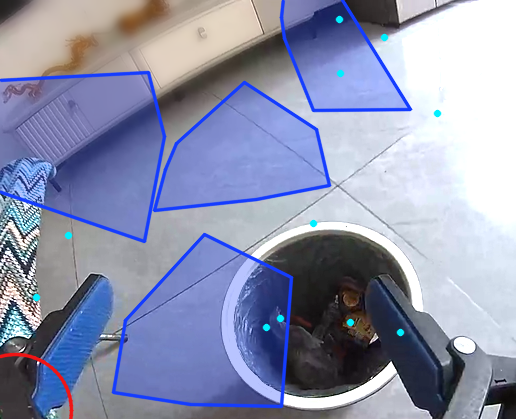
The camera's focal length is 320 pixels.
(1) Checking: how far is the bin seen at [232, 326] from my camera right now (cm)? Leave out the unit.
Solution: 39.1
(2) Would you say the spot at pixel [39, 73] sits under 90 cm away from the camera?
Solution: No.
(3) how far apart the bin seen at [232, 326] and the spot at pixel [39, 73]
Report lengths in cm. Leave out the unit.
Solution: 147.4
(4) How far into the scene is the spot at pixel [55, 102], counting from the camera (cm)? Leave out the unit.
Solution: 107.1
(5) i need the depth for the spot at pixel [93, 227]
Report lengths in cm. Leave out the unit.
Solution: 104.0
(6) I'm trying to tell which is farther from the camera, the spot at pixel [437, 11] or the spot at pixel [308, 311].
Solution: spot at pixel [437, 11]
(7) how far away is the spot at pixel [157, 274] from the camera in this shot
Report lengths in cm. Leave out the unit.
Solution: 82.0
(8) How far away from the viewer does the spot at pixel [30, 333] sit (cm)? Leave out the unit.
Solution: 23.6
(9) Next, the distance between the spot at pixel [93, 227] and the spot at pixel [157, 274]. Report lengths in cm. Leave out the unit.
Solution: 40.0
